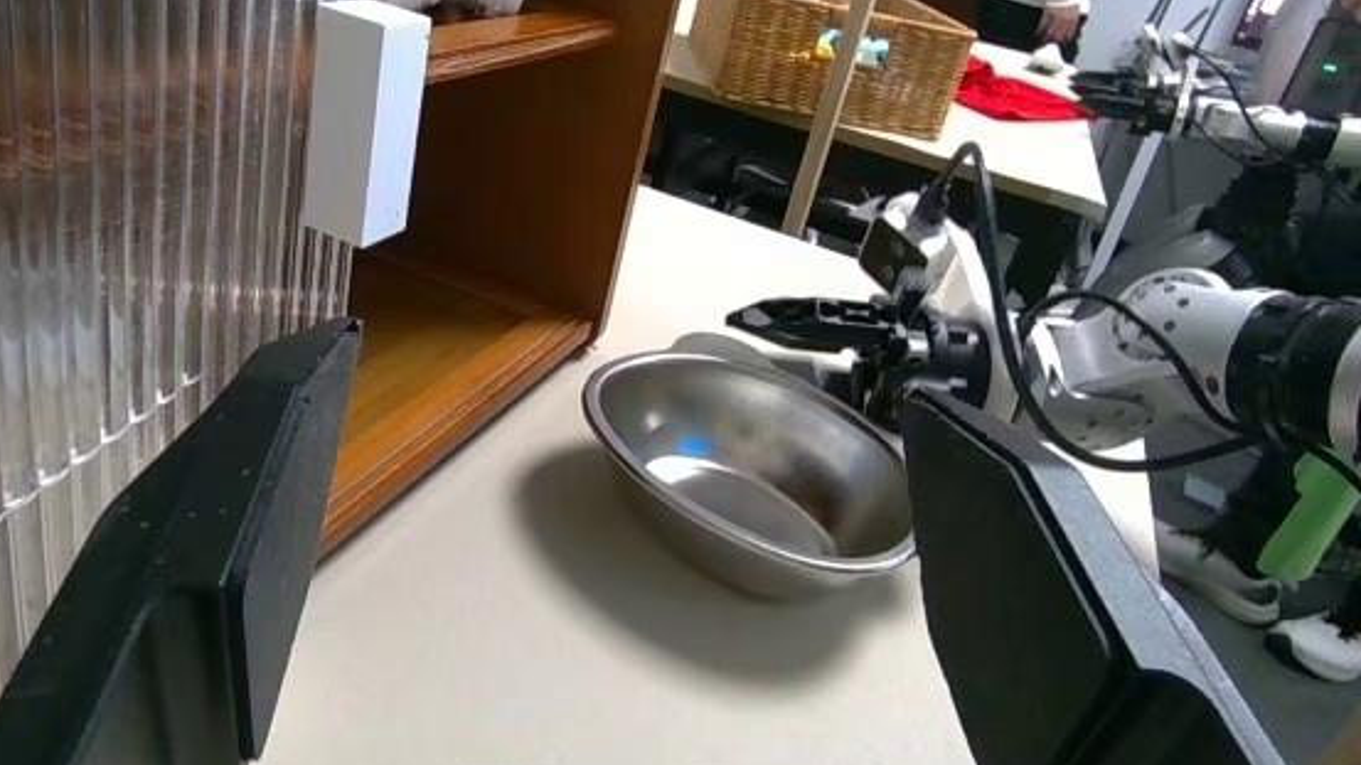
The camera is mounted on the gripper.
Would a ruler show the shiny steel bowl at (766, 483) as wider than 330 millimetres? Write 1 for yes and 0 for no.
0
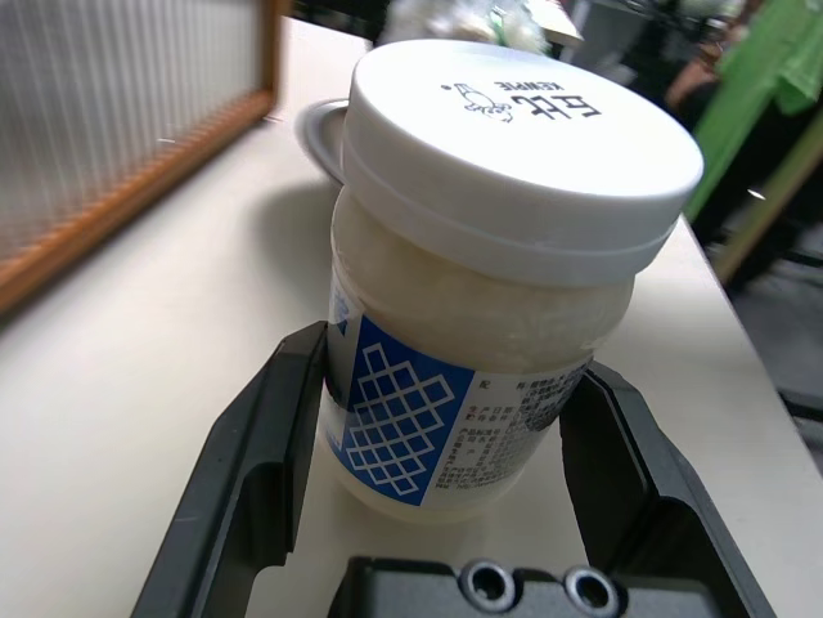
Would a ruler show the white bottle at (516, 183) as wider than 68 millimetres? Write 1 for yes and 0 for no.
0
